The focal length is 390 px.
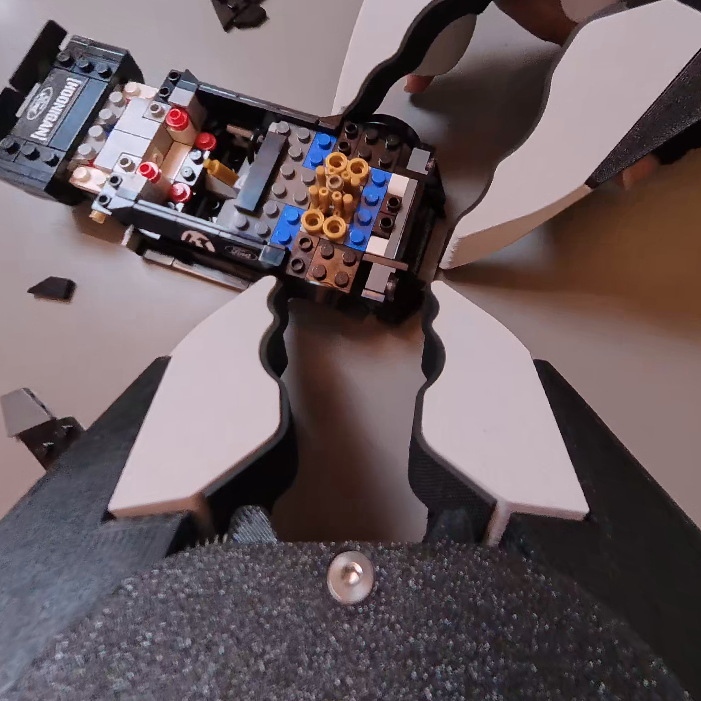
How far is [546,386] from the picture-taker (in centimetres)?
8.5

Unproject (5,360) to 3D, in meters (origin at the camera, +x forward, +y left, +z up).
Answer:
(0.151, 0.131, -0.003)

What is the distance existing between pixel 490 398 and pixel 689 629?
0.042 m

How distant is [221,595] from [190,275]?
0.130m

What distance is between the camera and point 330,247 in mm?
128

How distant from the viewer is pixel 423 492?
0.256 ft

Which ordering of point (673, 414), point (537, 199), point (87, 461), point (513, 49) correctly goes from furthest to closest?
point (513, 49) → point (673, 414) → point (537, 199) → point (87, 461)

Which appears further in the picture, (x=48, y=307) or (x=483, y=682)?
(x=48, y=307)

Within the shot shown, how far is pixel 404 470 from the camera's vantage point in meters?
0.143

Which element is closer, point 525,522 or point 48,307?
point 525,522

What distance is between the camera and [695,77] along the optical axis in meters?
0.083

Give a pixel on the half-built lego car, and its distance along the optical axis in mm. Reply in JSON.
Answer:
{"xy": [217, 180], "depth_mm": 143}

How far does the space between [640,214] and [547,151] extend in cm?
8.2

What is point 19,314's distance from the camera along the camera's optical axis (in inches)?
6.06

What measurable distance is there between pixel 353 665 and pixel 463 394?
5.0 cm

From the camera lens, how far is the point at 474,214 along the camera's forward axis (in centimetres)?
12.4

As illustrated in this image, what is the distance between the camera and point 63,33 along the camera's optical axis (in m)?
0.142

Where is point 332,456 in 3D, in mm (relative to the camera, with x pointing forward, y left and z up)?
(144, 6, -37)
